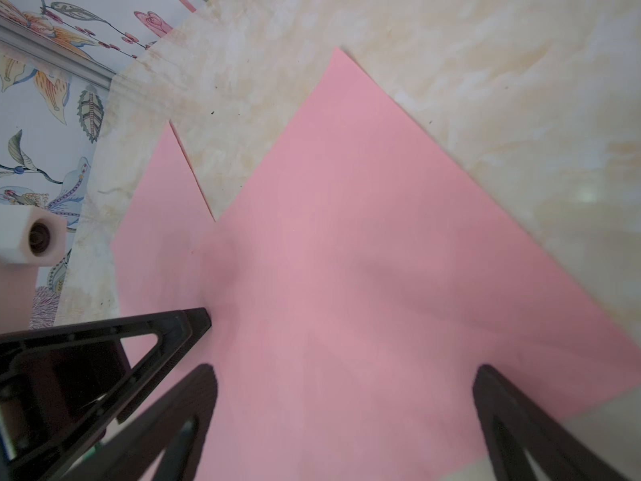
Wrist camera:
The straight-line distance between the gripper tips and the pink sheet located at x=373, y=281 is 4.5 centimetres.
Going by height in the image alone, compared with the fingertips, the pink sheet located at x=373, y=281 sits higher.
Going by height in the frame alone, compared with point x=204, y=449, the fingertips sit higher.
